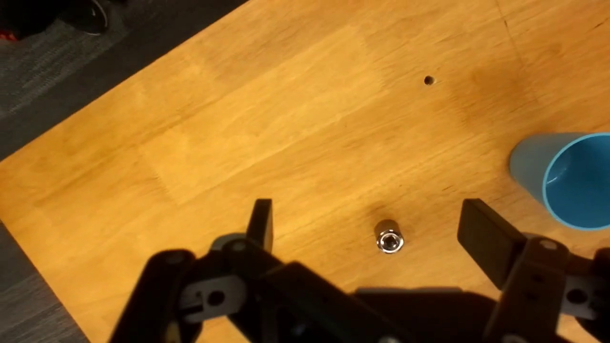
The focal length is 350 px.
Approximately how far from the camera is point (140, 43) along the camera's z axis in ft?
3.548

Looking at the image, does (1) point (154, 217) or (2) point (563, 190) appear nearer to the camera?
(2) point (563, 190)

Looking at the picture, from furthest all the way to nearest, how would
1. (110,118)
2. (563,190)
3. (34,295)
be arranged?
1. (34,295)
2. (110,118)
3. (563,190)

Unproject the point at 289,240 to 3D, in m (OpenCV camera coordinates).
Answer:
(-0.020, 0.077, 0.397)

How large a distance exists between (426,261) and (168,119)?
320mm

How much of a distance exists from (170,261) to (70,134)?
15.07 inches

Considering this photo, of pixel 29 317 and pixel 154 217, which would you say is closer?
pixel 154 217

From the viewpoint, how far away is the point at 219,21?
1.145 feet

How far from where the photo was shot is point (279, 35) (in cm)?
34.5

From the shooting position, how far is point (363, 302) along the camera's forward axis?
83 mm

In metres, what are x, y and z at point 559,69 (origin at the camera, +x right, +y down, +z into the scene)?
(0.232, -0.095, 0.322)

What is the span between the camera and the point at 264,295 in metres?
0.092

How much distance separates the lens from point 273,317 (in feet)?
0.312

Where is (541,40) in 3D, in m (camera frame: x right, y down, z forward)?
(0.214, -0.121, 0.318)

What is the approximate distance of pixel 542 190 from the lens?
0.894 ft

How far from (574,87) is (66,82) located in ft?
4.376

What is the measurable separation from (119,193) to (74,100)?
3.135 ft

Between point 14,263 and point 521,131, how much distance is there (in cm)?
174.5

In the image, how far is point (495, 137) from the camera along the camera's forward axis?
34.2 cm

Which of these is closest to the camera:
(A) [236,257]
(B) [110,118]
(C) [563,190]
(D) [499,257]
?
(A) [236,257]

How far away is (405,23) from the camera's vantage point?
32.8 centimetres
